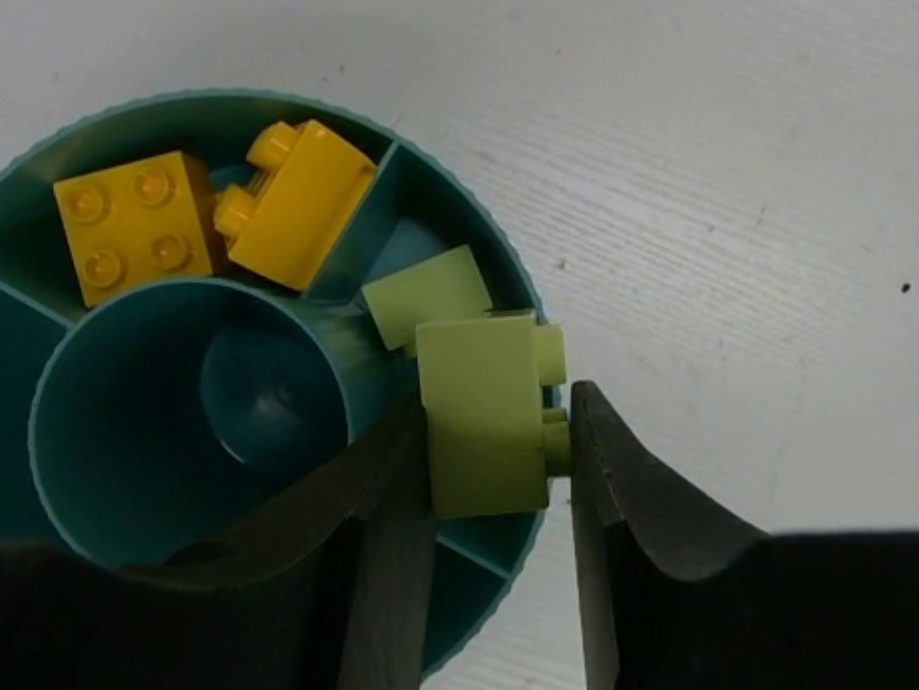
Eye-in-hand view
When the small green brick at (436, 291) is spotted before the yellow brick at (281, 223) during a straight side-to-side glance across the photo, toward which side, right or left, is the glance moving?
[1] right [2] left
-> [2]
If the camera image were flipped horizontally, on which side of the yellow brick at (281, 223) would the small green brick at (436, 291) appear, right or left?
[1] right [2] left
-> [2]
